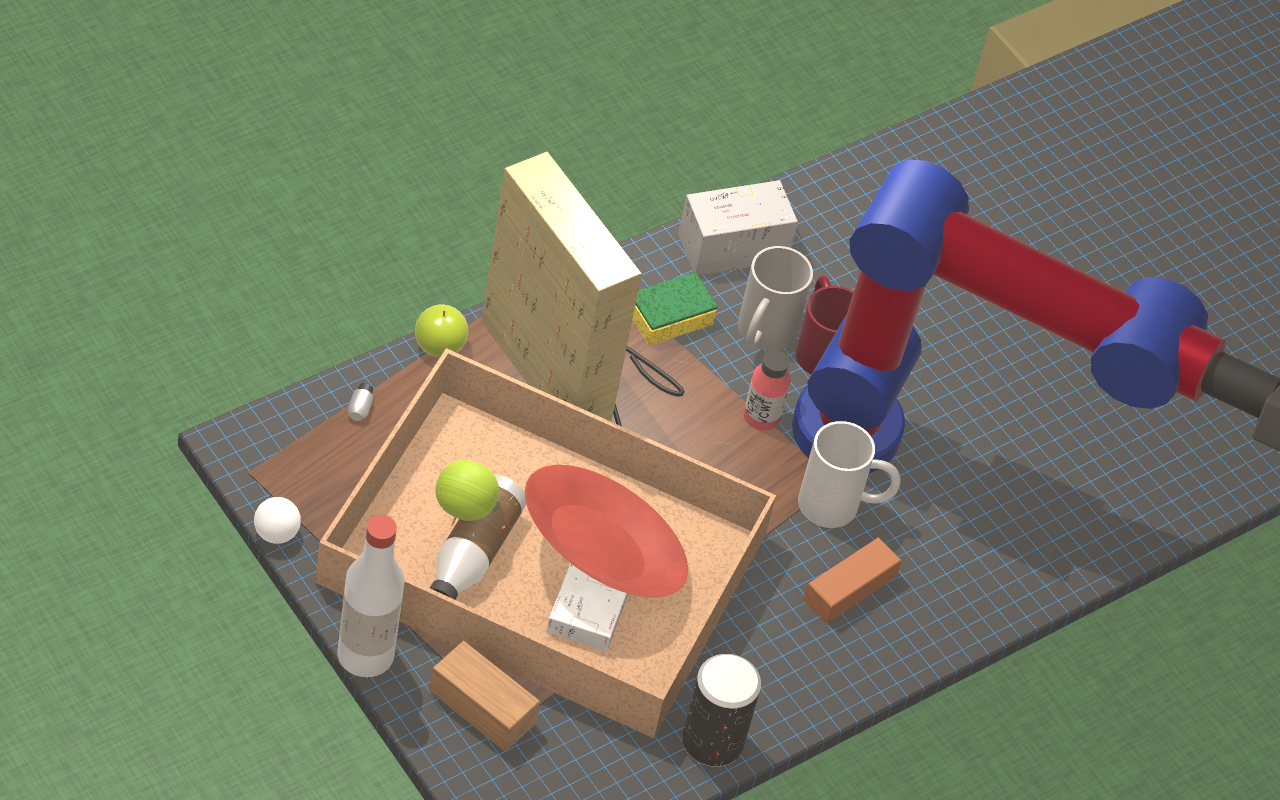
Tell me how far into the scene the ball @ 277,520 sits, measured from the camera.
385 cm
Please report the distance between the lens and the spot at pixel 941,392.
413 cm
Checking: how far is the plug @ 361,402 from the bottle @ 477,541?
24 cm
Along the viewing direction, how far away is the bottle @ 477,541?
385 cm
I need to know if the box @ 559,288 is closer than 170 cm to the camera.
No
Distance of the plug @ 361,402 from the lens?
398 cm
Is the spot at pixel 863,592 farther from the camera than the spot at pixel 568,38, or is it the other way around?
The spot at pixel 568,38
